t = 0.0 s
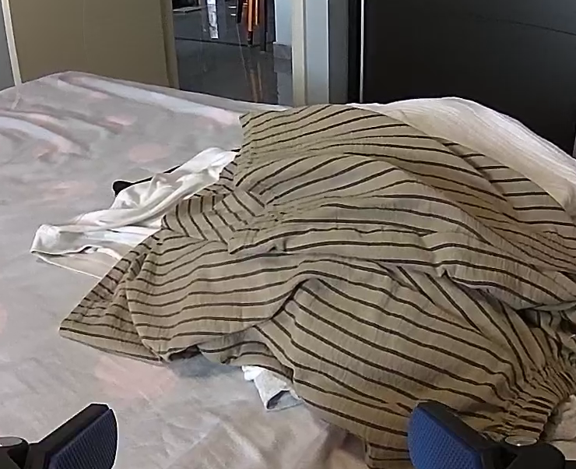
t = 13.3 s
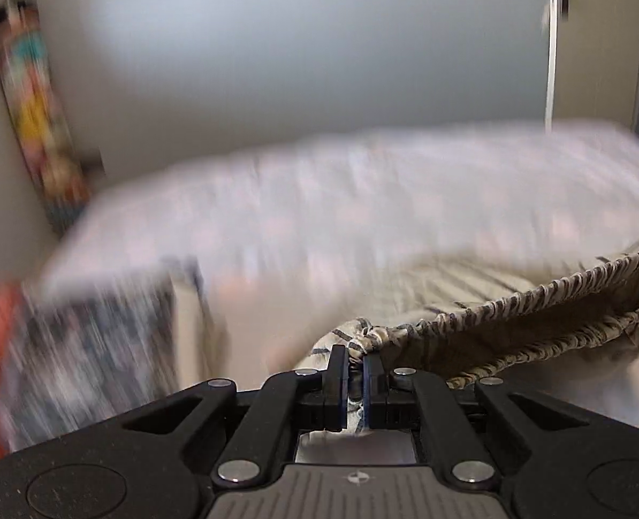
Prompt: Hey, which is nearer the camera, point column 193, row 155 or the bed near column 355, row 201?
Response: the bed near column 355, row 201

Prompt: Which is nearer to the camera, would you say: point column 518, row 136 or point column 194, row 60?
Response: point column 518, row 136

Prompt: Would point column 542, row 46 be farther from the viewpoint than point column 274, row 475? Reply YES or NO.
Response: YES

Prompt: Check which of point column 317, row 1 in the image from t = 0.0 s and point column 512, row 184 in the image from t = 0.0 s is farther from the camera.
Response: point column 317, row 1 in the image from t = 0.0 s

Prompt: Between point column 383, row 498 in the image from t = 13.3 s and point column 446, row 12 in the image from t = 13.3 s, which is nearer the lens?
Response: point column 383, row 498 in the image from t = 13.3 s

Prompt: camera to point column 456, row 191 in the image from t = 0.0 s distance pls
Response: around 41.6 centimetres

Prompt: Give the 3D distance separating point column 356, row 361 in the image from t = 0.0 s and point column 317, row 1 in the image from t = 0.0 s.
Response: around 168.7 centimetres

